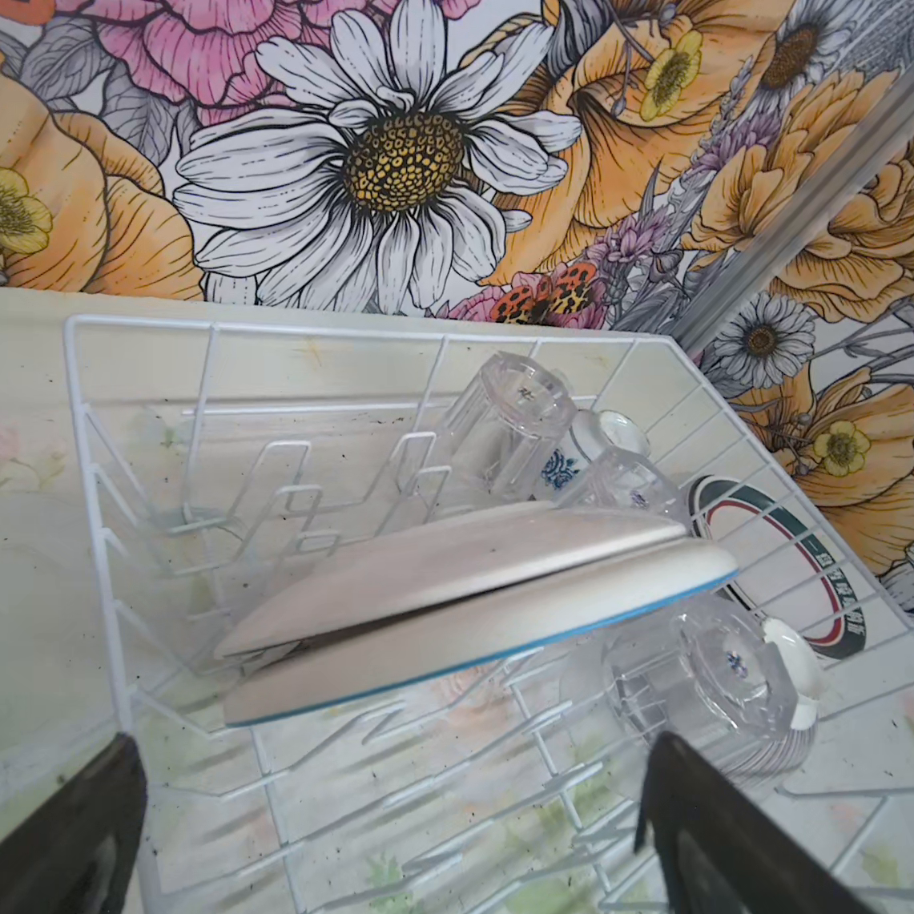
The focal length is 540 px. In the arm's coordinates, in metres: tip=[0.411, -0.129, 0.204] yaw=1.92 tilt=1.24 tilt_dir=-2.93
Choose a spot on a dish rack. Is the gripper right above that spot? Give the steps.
Dish rack: pixel (415, 823)
Spot straight below the gripper: (224, 907)
Gap right in the picture ≈ 0.088 m
Gap up in the picture ≈ 0.034 m
Picture right, in the arm's axes = (cos(yaw), sin(yaw)) = (cos(1.92), sin(1.92)) = (-0.342, 0.940)
Picture up, in the arm's axes = (-sin(yaw), cos(yaw)) = (-0.940, -0.342)
Move = gap right · picture right + gap up · picture up = 0.088 · (-0.342, 0.940) + 0.034 · (-0.940, -0.342) = (-0.062, 0.071) m
Target = tip + move = (0.411, -0.129) + (-0.062, 0.071) = (0.349, -0.058) m
Length of the move = √((-0.062)² + 0.071²) = 0.094 m
Lined up (within 0.02 m)? 0.094 ≥ 0.02, so no
